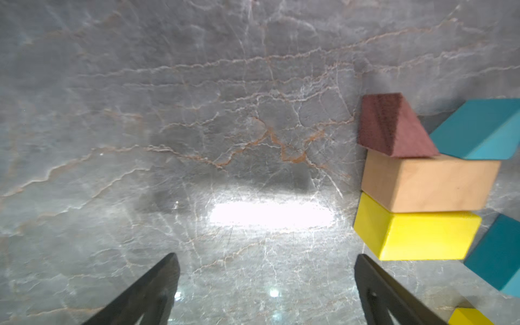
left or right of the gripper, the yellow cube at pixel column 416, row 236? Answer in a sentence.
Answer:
In this image, the yellow cube at pixel column 416, row 236 sits on the gripper's right.
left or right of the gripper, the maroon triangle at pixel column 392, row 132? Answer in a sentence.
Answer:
In this image, the maroon triangle at pixel column 392, row 132 sits on the gripper's right.
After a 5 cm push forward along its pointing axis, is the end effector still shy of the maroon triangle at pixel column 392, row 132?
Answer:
No
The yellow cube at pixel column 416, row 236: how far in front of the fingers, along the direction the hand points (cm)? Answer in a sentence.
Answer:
The approach depth from the fingertips to the yellow cube at pixel column 416, row 236 is about 1.2 cm.
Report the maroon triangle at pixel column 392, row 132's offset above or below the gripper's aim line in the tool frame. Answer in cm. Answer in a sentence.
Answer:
The TCP, moving up or down in the gripper frame to center on the maroon triangle at pixel column 392, row 132, needs to go 5.9 cm up.
